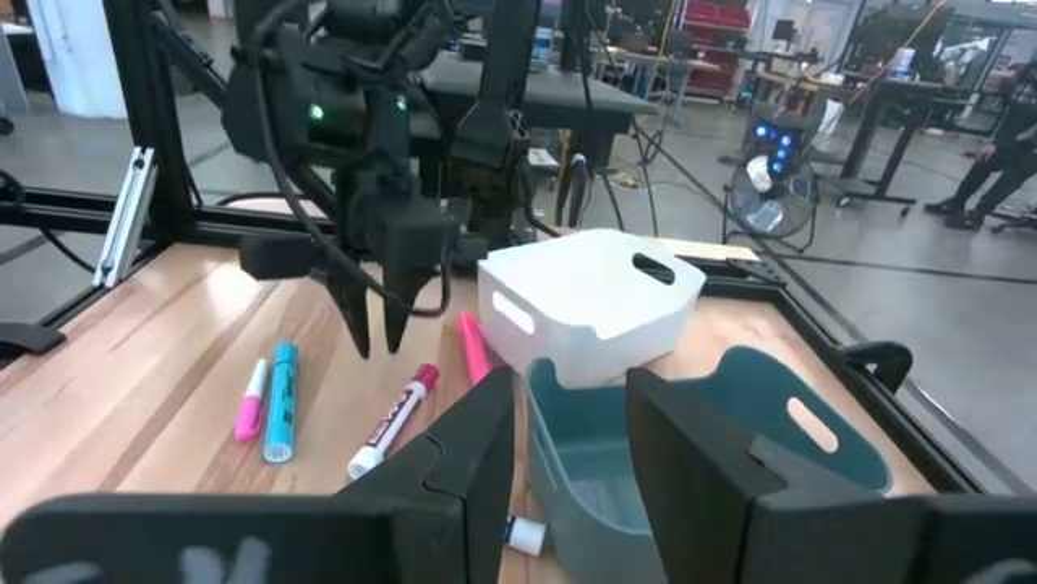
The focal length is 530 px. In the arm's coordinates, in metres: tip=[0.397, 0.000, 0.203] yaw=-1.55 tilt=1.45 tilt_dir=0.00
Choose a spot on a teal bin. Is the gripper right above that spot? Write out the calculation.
Teal bin: pixel (759, 395)
Going straight down, the gripper lands: below the image
Error right in the image ≈ 0.201 m
Error up in the image ≈ 0.228 m
Image right, in the arm's axes = (cos(yaw), sin(yaw)) = (cos(-1.55), sin(-1.55)) = (0.021, -1.000)
Image up, in the arm's axes = (-sin(yaw), cos(yaw)) = (1.000, 0.021)
Move = error right * image right + error up * image up = 0.201 * (0.021, -1.000) + 0.228 * (1.000, 0.021) = (0.232, -0.196) m
Goal = tip + move = (0.397, 0.000) + (0.232, -0.196) = (0.629, -0.196) m
Length of the move = sqrt(0.232^2 + (-0.196)^2) = 0.304 m
Lined up (within 0.02 m)? 0.304 >= 0.02, so no
